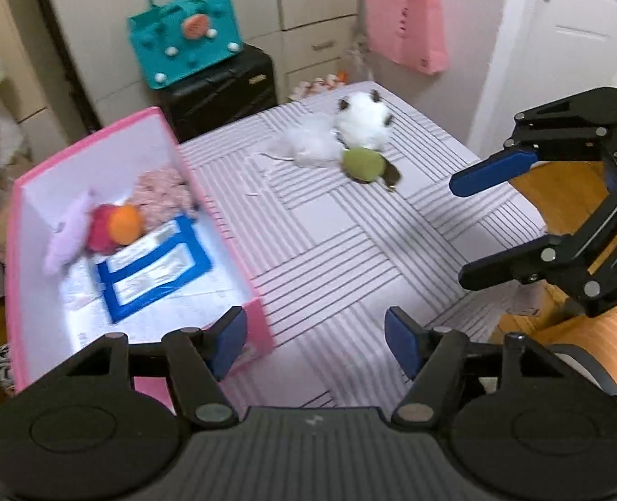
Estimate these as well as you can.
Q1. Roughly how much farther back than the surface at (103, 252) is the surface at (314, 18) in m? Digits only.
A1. 0.729

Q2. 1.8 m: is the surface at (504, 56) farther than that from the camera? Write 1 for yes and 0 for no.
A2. 0

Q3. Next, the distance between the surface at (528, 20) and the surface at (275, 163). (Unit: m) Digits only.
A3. 0.870

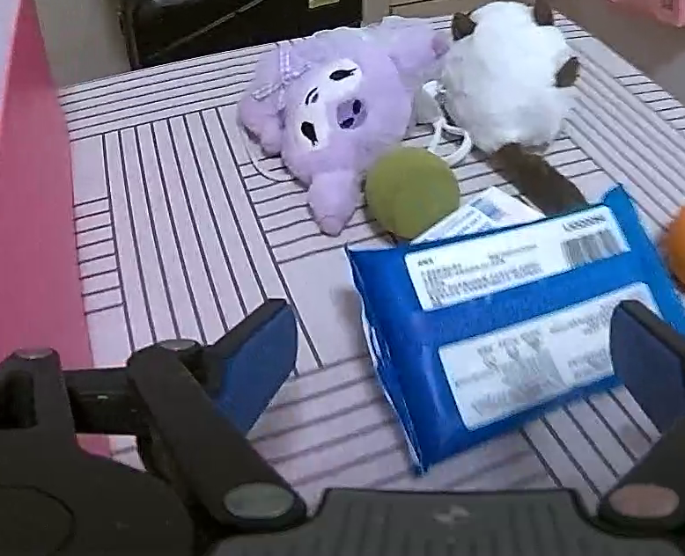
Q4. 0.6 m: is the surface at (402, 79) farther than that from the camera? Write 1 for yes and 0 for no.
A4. 0

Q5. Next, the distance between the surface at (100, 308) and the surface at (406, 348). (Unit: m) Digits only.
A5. 0.141

